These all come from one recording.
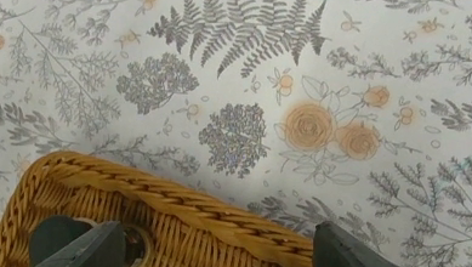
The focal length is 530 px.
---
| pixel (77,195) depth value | 0.436 m |
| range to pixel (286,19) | 0.453 m |
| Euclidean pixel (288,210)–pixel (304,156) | 0.045 m |
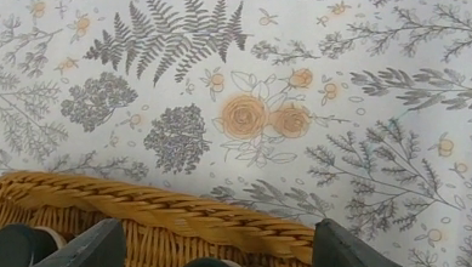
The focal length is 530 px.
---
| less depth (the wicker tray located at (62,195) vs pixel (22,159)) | the wicker tray located at (62,195) |
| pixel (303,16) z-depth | 0.466 m |
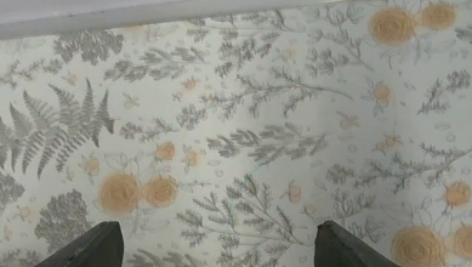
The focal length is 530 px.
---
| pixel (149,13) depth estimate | 0.548 m |
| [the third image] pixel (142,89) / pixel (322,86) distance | 0.174 m |
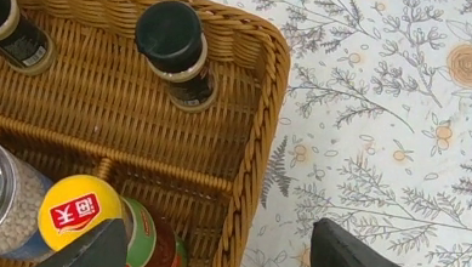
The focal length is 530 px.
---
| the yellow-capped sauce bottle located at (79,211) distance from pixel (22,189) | 0.081 m |
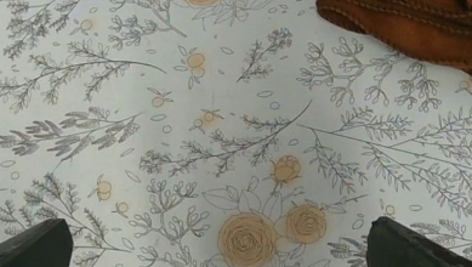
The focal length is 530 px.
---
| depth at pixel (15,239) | 0.122 m |
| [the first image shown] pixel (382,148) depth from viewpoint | 0.404 m |
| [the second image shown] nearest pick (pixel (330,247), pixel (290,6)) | pixel (330,247) |
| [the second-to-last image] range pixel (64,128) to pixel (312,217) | 0.207 m |
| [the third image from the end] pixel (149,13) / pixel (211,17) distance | 0.068 m |
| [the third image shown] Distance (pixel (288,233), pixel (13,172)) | 0.280 m |
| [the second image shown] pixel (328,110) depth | 0.434 m |
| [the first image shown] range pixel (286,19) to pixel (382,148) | 0.137 m |
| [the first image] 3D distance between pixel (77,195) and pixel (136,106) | 0.093 m |
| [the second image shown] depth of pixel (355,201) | 0.405 m |
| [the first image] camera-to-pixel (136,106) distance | 0.462 m |
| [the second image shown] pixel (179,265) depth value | 0.411 m |
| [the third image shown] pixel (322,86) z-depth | 0.477 m |
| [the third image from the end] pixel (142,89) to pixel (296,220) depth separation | 0.080 m |
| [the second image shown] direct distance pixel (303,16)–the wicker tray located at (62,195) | 0.253 m |
